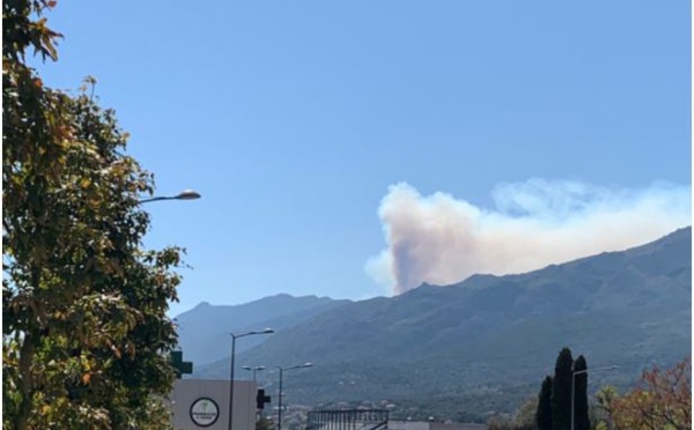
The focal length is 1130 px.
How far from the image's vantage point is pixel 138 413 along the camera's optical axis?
60.4 ft

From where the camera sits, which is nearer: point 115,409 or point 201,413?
point 115,409

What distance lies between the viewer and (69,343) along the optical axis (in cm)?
1134

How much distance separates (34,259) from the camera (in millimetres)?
8375

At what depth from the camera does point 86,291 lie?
10.3 m

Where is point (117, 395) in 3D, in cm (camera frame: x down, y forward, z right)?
(252, 1570, -320)

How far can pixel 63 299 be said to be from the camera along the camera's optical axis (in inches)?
340

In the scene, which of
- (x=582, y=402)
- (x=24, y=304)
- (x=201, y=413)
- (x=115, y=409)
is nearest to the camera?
(x=24, y=304)

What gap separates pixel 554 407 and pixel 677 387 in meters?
21.4

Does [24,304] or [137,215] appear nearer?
[24,304]

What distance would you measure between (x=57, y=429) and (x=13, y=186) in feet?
12.9

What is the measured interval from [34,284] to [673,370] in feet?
163

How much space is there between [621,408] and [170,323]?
1769 inches

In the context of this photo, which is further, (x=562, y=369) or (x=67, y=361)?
(x=562, y=369)

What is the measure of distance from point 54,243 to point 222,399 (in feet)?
152

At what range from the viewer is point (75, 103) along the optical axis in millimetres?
17281

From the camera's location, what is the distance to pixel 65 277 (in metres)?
9.16

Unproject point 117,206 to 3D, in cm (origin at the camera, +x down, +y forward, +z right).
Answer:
(-11, 1417, -289)

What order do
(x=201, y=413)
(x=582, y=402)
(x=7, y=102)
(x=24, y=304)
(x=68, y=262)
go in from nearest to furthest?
(x=7, y=102) → (x=24, y=304) → (x=68, y=262) → (x=201, y=413) → (x=582, y=402)

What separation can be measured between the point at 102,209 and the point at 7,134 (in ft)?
11.5

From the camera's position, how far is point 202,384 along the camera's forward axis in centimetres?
5341

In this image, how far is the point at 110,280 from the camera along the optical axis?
15656 millimetres

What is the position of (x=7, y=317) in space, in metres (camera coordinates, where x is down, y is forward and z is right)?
(0.74, 8.14, -2.45)
